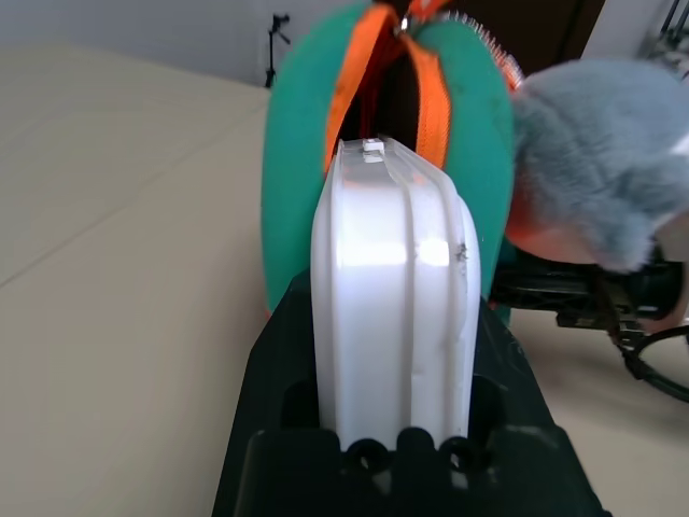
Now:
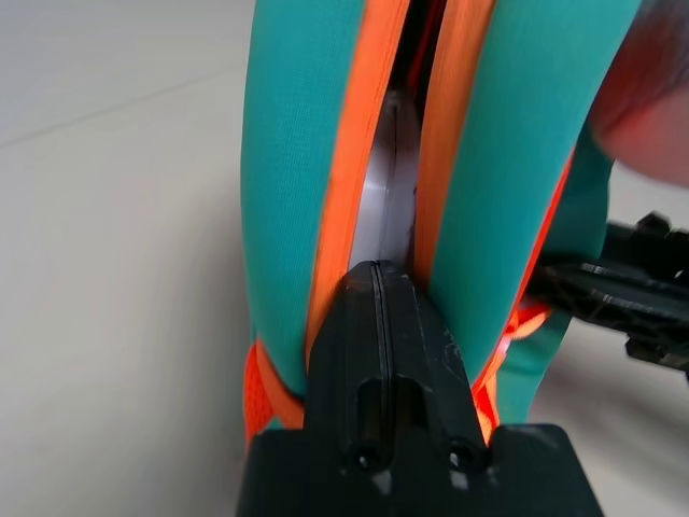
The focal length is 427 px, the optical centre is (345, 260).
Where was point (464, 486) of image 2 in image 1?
on the gripper
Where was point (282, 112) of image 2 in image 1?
[286, 259]
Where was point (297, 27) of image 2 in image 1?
[286, 215]
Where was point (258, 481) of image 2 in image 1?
on the gripper
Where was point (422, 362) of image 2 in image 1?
on the gripper
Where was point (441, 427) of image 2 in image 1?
on the gripper
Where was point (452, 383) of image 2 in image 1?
on the gripper
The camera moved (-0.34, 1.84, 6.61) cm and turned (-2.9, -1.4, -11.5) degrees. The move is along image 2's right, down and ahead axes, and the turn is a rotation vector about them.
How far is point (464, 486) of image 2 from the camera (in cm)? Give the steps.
Same point in image 1: it moves with the camera, so can't triangulate
Depth by eye ≈ 5.8 cm
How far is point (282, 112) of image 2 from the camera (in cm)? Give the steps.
Same point in image 1: (286, 259)
Lens distortion: small
Corrected for the turn = (286, 259) rotated by (2.9, 1.4, 11.5) degrees = (300, 227)
Shift in y = 227 − 112 = 115 px
Pixels from centre = 227 − 260 = -33 px
Depth = (focal length × move down − pixels from centre × move ahead) ÷ shift = (427 × 1.84 − (-33) × 6.61) ÷ 115 = (785.68 − (-218.13)) ÷ 115 = 1003.81 ÷ 115 = 8.7 cm
